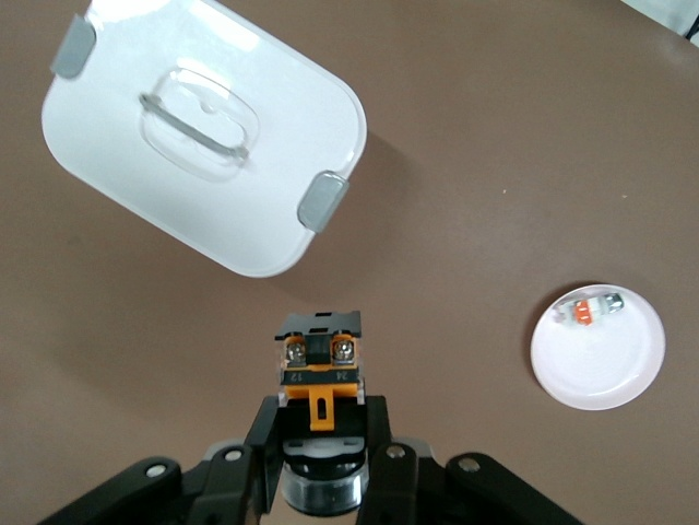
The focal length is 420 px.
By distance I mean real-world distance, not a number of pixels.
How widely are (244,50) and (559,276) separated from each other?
0.504 meters

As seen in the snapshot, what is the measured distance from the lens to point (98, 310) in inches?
25.40

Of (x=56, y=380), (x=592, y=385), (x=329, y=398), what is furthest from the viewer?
(x=56, y=380)

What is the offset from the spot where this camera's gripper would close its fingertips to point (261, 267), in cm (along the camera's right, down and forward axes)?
(-8.9, -5.6, 30.4)

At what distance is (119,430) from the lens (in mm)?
667

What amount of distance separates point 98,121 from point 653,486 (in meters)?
0.898

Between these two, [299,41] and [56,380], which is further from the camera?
[56,380]

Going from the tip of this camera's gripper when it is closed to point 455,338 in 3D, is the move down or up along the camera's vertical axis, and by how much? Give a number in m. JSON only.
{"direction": "down", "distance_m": 0.050}

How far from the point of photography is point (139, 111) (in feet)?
1.487

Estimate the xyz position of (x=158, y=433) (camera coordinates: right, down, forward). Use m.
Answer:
(-0.306, 0.268, 0.664)

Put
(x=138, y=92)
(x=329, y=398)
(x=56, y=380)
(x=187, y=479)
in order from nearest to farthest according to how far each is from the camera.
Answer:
(x=187, y=479) → (x=329, y=398) → (x=138, y=92) → (x=56, y=380)

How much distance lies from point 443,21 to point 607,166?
0.992 ft

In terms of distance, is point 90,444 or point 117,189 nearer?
point 117,189

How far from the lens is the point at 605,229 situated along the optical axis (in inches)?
23.35

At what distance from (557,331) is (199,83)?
566mm

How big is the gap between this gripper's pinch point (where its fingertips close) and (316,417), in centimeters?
2.8

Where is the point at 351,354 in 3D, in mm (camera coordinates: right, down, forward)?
(0, 30, 140)

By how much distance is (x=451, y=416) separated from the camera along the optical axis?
2.087 ft

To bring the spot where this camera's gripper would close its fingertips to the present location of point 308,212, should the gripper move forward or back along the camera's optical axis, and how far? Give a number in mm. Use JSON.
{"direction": "forward", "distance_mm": 291}

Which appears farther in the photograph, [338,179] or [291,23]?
[291,23]

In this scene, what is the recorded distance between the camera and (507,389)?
62.7 centimetres

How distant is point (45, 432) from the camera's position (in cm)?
67.5

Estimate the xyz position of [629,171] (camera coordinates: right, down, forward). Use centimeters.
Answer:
(38.6, -12.9, 58.2)

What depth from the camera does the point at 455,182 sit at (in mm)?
596

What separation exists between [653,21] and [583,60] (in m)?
0.099

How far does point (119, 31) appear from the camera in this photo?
17.46 inches

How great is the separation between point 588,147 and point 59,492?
97.4cm
